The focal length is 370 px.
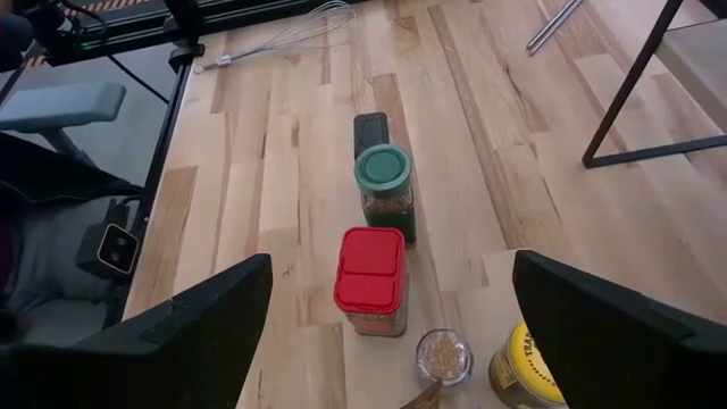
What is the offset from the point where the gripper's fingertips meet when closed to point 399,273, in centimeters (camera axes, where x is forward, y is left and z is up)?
(15.6, -1.7, -3.0)

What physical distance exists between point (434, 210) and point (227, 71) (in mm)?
403

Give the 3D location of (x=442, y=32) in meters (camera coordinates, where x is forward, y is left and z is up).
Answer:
(0.536, -0.119, 0.252)

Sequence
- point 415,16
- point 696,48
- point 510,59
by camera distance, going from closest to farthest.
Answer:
point 696,48, point 510,59, point 415,16

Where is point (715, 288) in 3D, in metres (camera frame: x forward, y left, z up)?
(0.299, -0.289, -0.067)

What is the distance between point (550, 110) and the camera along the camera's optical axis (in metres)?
0.425

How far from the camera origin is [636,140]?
38.5 centimetres

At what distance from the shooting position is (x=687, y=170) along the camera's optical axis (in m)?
0.357

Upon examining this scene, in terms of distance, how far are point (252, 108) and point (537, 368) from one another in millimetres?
458

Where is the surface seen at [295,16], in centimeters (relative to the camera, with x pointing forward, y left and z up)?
(62.5, 11.0, 32.1)

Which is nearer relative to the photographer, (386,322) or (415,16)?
(386,322)

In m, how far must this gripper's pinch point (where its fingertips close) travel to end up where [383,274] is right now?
0.159

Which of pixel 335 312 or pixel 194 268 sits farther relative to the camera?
pixel 194 268

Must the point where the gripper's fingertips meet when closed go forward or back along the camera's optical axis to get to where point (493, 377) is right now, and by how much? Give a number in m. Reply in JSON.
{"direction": "forward", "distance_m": 0.168}

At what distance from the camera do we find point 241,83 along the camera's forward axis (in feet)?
1.803

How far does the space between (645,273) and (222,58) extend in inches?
24.10

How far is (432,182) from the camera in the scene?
15.70 inches

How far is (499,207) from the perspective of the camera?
0.370 meters

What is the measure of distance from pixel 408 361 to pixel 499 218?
0.162m

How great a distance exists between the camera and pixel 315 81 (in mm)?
523

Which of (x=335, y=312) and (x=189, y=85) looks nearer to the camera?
(x=335, y=312)

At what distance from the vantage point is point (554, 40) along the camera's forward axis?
48.7 centimetres

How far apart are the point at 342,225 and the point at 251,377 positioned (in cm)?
16.4

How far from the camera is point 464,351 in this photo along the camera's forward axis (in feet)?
0.828

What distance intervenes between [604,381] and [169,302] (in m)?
0.087

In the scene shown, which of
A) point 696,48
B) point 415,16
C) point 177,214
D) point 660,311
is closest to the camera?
point 660,311

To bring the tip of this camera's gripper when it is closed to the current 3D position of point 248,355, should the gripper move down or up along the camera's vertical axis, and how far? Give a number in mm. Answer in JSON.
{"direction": "down", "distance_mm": 18}
